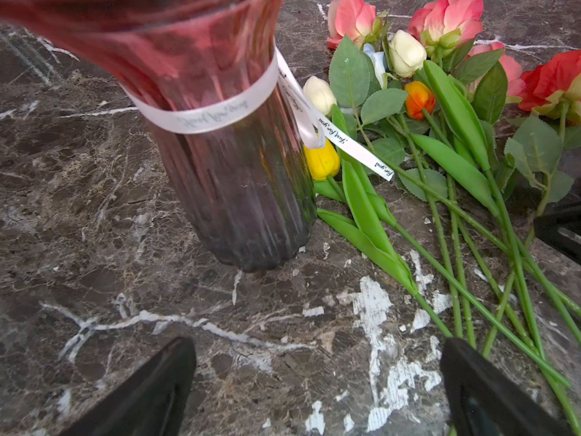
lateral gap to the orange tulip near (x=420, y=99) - 11.1 cm to the right
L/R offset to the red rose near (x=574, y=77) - 27.5 cm to the right
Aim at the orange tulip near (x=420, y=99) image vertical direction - up
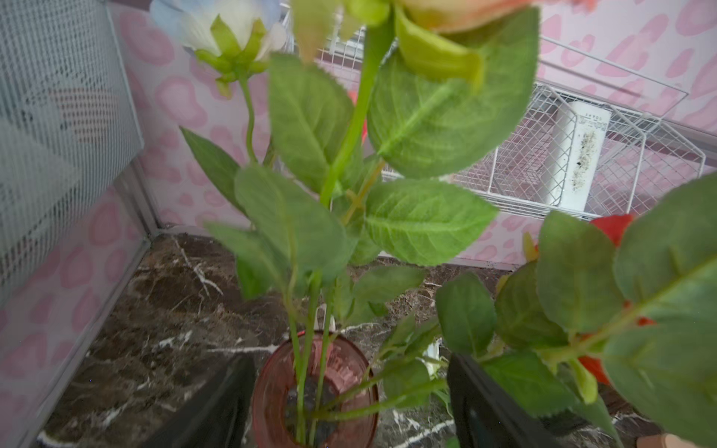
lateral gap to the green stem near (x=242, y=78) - 8.3 cm to the left
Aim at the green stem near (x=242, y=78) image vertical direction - up
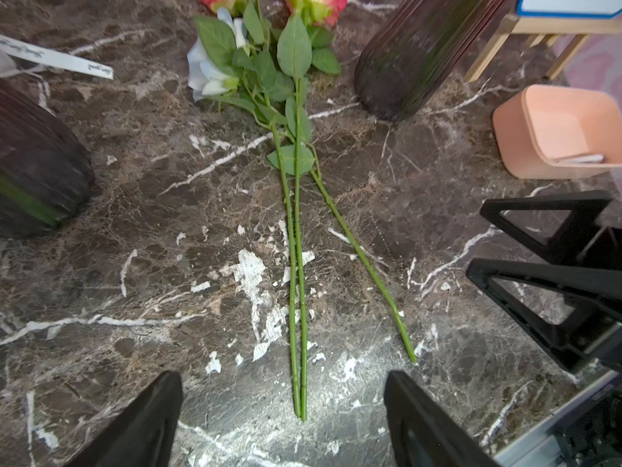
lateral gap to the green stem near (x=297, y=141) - 1.8 cm to the right
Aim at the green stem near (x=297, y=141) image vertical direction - up
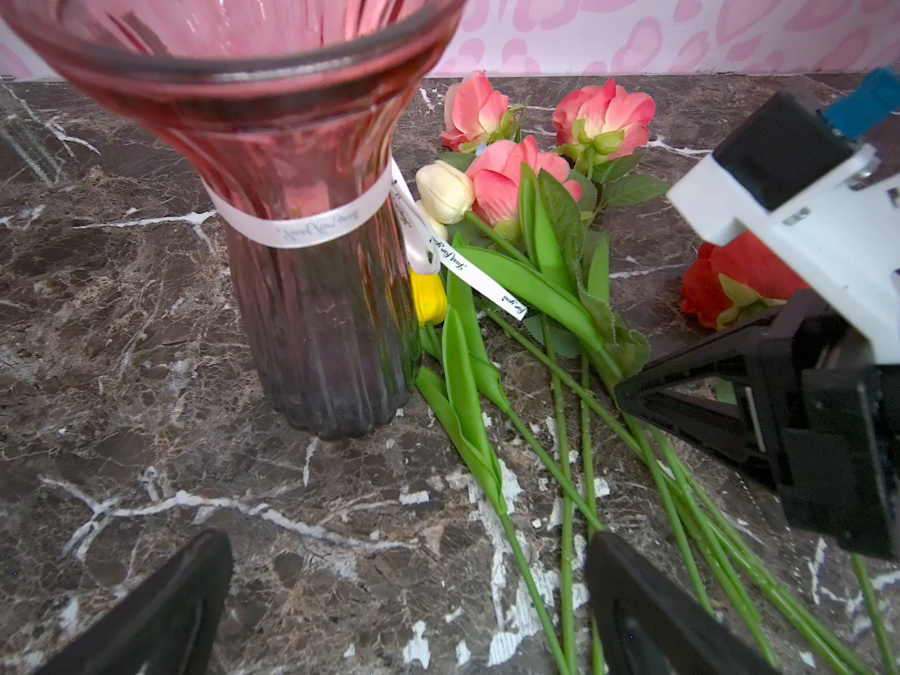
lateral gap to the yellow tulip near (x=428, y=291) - 1.5 cm to the right
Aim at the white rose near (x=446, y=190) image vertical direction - up
